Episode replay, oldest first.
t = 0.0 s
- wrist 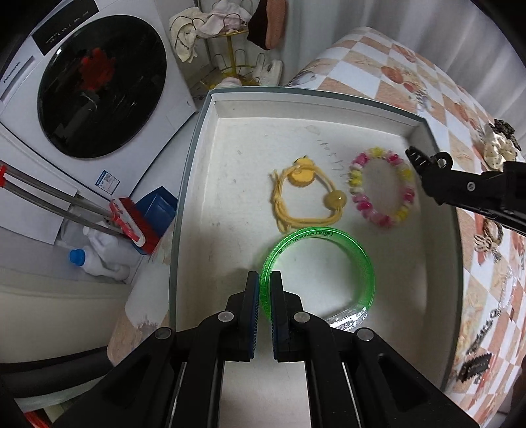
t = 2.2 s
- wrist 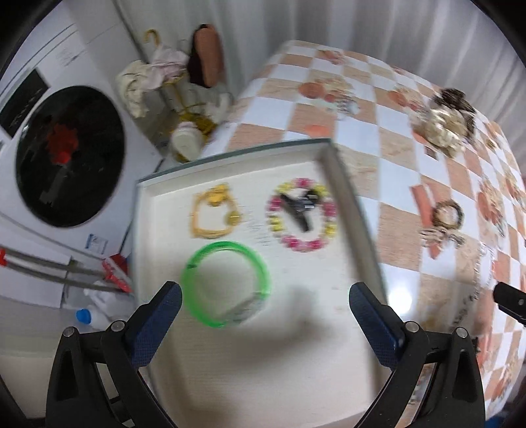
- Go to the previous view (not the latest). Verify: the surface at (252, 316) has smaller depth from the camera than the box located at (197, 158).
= Yes
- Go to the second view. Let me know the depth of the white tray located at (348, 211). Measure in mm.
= 176
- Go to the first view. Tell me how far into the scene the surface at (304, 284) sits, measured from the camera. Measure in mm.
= 136
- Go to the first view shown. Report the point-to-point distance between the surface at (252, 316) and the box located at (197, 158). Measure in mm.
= 114
